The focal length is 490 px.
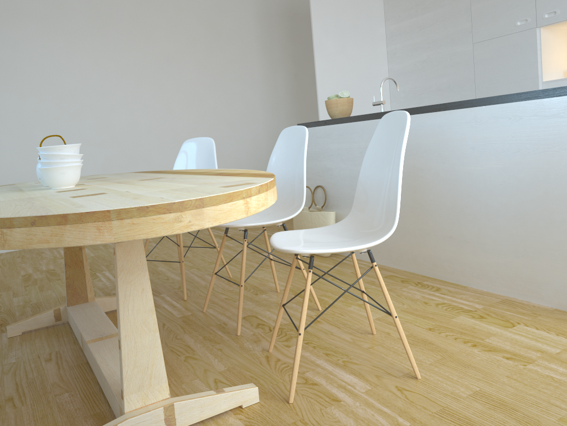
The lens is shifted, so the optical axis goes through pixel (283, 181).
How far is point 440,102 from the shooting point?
15.8ft

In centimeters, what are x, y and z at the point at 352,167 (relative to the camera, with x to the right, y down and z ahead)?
(46, -9, 323)

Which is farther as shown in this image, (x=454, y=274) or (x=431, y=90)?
(x=431, y=90)

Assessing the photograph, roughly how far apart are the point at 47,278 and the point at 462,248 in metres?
2.81

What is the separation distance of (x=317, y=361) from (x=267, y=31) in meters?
4.99

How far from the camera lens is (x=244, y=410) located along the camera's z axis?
5.04 ft

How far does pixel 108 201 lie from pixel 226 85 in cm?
491

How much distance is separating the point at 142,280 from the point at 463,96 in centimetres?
393

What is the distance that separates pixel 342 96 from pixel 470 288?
1.58m

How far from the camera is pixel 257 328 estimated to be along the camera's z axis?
2.22 m

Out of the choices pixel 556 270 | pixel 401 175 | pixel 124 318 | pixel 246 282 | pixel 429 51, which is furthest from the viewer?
pixel 429 51

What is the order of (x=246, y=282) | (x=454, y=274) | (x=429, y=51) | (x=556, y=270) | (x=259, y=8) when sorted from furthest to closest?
(x=259, y=8) > (x=429, y=51) > (x=246, y=282) > (x=454, y=274) > (x=556, y=270)

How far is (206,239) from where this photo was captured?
4457 millimetres

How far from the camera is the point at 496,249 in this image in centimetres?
236

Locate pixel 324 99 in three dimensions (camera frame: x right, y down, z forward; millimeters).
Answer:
(416, -829, 4937)

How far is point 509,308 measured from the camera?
219cm

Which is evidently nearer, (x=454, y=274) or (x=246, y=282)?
(x=454, y=274)

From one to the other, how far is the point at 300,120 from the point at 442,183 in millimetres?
3940

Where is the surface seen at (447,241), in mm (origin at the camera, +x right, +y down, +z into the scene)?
(876, 314, 2614)

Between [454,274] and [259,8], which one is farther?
[259,8]

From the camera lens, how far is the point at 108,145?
518cm

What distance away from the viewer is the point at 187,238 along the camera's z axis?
15.2ft

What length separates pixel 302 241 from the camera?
1.82 metres
